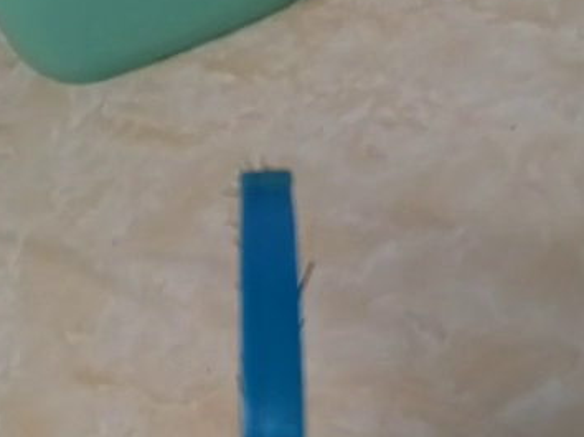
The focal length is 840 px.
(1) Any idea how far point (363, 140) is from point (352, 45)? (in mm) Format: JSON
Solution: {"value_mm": 67}
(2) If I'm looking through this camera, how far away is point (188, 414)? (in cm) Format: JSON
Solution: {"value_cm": 29.5}
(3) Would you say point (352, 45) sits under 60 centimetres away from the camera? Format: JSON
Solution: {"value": true}
